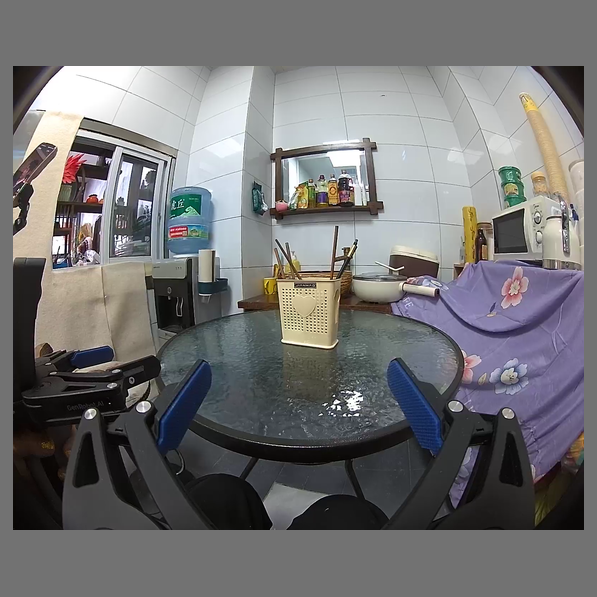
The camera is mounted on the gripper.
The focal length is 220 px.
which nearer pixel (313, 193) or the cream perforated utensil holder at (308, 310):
the cream perforated utensil holder at (308, 310)
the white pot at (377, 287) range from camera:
0.956 meters
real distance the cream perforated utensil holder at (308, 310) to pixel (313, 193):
1.124 meters
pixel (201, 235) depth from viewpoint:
1.118 meters
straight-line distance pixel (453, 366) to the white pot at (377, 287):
0.648 meters
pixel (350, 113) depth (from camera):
1.225 meters
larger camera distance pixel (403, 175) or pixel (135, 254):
pixel (403, 175)
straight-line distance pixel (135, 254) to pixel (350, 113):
1.821 meters
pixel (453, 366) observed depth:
0.336 meters
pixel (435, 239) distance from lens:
1.215 meters
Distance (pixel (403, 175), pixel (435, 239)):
0.481 meters
